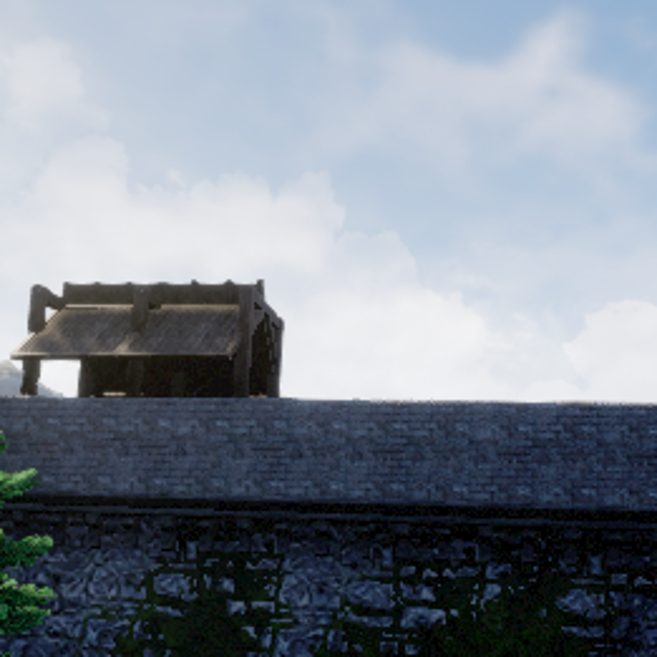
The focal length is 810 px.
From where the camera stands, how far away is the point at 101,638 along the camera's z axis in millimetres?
19880

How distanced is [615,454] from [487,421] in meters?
3.10

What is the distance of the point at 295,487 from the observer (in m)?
19.5

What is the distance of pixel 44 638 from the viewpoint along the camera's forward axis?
20.2 meters

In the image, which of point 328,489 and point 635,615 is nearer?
point 635,615

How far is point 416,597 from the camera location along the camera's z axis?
18.5 metres

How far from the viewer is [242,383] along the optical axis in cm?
2161

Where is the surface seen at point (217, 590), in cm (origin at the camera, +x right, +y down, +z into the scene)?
(-276, 666, 1963)

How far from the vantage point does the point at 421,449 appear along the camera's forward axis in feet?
62.8

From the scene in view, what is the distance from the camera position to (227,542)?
20.0 meters

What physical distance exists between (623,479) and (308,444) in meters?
7.59

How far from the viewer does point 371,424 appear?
64.3 feet

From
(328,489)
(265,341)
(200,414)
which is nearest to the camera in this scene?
(328,489)

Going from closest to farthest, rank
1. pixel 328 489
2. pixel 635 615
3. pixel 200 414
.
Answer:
pixel 635 615 < pixel 328 489 < pixel 200 414

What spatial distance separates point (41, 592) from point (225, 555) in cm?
600

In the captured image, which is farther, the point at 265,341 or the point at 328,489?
the point at 265,341

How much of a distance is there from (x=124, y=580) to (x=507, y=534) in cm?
976

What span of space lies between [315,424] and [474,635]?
21.1ft

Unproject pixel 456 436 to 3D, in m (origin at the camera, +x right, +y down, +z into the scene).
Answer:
(3.12, 2.71, 19.04)

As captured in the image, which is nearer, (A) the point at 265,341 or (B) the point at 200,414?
(B) the point at 200,414

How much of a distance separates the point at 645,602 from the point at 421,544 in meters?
5.44

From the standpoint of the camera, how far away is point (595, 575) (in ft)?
58.2

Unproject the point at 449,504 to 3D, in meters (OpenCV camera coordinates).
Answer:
(2.89, 4.27, 18.50)
